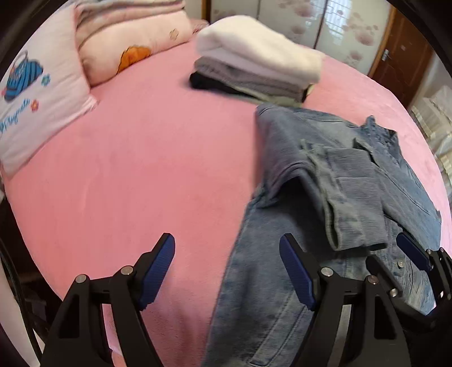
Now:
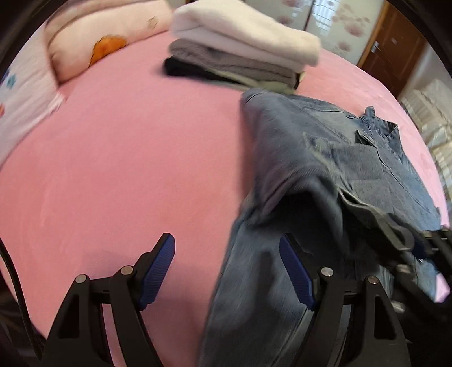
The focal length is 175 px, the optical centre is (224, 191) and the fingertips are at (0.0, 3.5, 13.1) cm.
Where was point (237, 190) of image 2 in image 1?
[250, 181]
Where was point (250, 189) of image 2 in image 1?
[260, 180]
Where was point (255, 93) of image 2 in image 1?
[267, 107]
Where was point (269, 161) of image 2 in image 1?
[274, 159]
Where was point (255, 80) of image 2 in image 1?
[268, 94]
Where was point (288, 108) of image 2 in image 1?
[292, 120]
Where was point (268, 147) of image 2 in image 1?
[274, 150]
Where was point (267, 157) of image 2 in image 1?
[273, 156]
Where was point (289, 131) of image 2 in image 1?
[291, 138]
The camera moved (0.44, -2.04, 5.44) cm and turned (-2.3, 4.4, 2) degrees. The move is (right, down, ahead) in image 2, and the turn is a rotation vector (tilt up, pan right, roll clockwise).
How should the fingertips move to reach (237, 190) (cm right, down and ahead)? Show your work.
Match in image 1: (250, 181)
Lens distortion: small
With the camera's turn undone = (250, 181) rotated by (2.3, -4.4, -2) degrees = (236, 173)
Disparity in y = 173 - 190 = -17 px
Pixels from centre = 173 - 191 = -18 px
Depth = (focal length · move down - pixels from centre · move ahead) / disparity = (175 · (-2.04) - (-18) · 5.44) / (-17) = (-357 - (-97.92)) / (-17) = -259.08 / (-17) = 15.2 cm
Right of the camera = (x - centre x) · depth / focal length = (237 - 224) · 15.2 / 175 = 1.1 cm
Down from the camera = (y - centre y) · depth / focal length = (190 - 191) · 15.2 / 175 = -0.1 cm
Offset = (right, down, depth) - fingertips = (1.1, -0.1, 15.2) - (0.0, 3.5, 13.1) = (1.1, -3.6, 2.1) cm
Between the fingers? no
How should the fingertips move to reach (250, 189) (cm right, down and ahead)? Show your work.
Match in image 1: (260, 180)
Lens distortion: small
With the camera's turn undone = (260, 180) rotated by (2.3, -4.4, -2) degrees = (246, 172)
Disparity in y = 172 - 189 = -17 px
Pixels from centre = 172 - 191 = -19 px
Depth = (focal length · move down - pixels from centre · move ahead) / disparity = (175 · (-2.04) - (-19) · 5.44) / (-17) = (-357 - (-103.36)) / (-17) = -253.64 / (-17) = 14.9 cm
Right of the camera = (x - centre x) · depth / focal length = (250 - 224) · 14.9 / 175 = 2.2 cm
Down from the camera = (y - centre y) · depth / focal length = (189 - 191) · 14.9 / 175 = -0.2 cm
Offset = (right, down, depth) - fingertips = (2.2, -0.2, 14.9) - (0.0, 3.5, 13.1) = (2.2, -3.7, 1.8) cm
Between the fingers? no
